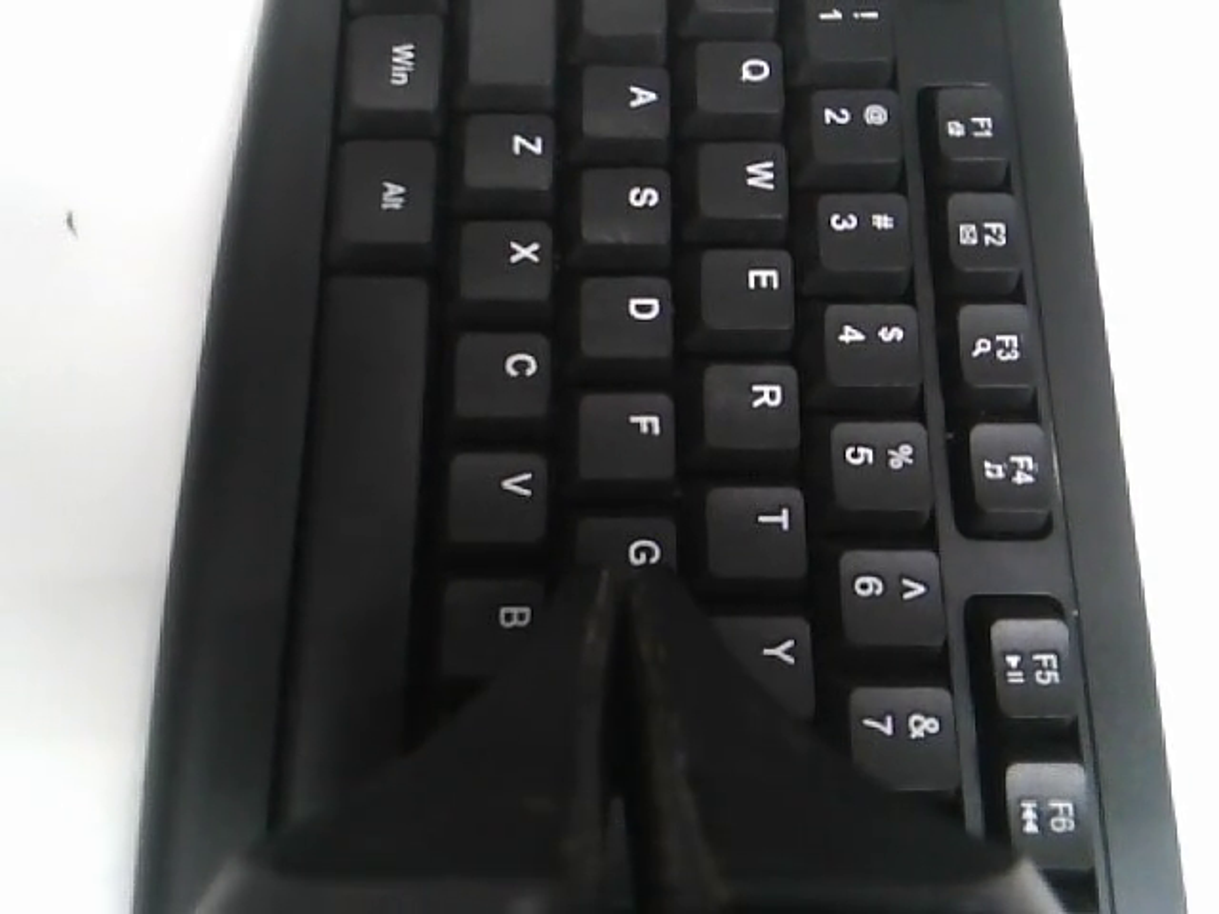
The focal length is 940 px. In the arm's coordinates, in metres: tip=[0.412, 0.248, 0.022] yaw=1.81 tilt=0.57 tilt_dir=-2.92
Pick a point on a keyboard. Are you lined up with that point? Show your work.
Keyboard: pixel (709, 290)
Where the gripper would land: (615, 676)
Offset right in the picture ≈ 0.013 m
Offset up in the picture ≈ 0.059 m
Picture right, in the arm's axes = (cos(yaw), sin(yaw)) = (cos(1.81), sin(1.81)) = (-0.237, 0.972)
Picture up, in the arm's axes = (-sin(yaw), cos(yaw)) = (-0.972, -0.237)
Move = offset right * picture right + offset up * picture up = 0.013 * (-0.237, 0.972) + 0.059 * (-0.972, -0.237) = (-0.060, -0.001) m
Goal = tip + move = (0.412, 0.248) + (-0.060, -0.001) = (0.352, 0.247) m
Length of the move = sqrt((-0.060)^2 + (-0.001)^2) = 0.060 m
Lined up (within 0.02 m)? 0.060 >= 0.02, so no
